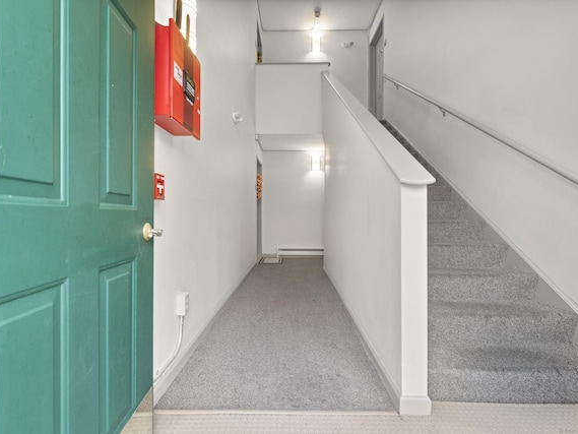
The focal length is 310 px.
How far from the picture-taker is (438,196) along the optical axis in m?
2.90

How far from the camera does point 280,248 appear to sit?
5.96 metres

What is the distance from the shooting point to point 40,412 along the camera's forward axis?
63 cm

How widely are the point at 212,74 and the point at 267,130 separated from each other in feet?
7.96

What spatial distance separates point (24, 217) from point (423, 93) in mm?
3954

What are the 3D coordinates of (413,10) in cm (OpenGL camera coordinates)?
(158, 261, -387)

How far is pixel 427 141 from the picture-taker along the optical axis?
11.5ft

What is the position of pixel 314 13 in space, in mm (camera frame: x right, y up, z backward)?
(455, 3644, -5475)

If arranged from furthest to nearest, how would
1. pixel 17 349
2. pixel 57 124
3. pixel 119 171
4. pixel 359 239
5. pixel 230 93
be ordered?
pixel 230 93, pixel 359 239, pixel 119 171, pixel 57 124, pixel 17 349

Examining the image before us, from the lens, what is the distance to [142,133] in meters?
1.10

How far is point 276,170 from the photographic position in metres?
5.96

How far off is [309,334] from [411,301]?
102 centimetres

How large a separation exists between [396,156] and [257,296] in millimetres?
2069

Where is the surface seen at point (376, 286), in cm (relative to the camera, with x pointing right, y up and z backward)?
(49, -39, -172)

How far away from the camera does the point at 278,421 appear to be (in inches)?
50.7

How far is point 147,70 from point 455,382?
1.85m

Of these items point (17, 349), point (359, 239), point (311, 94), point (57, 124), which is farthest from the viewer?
point (311, 94)

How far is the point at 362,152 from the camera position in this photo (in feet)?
6.92

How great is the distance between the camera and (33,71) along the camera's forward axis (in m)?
0.61

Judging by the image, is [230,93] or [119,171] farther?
[230,93]

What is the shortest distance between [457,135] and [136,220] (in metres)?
2.88

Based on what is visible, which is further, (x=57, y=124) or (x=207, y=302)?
(x=207, y=302)

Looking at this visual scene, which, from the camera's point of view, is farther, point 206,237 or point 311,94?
point 311,94
